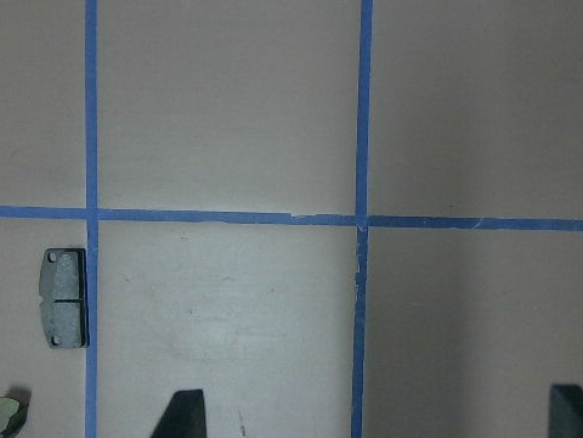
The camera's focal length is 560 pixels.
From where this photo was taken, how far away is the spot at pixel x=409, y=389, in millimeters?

Around 510 mm.

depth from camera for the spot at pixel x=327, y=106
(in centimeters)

Around 49.1 cm.

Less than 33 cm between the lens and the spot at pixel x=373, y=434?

Nope.

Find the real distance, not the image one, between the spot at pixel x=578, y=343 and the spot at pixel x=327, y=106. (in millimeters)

Around 311 mm.

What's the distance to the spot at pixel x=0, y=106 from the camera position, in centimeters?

Around 51.0 cm.

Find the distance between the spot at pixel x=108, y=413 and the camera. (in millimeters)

Around 530 mm.

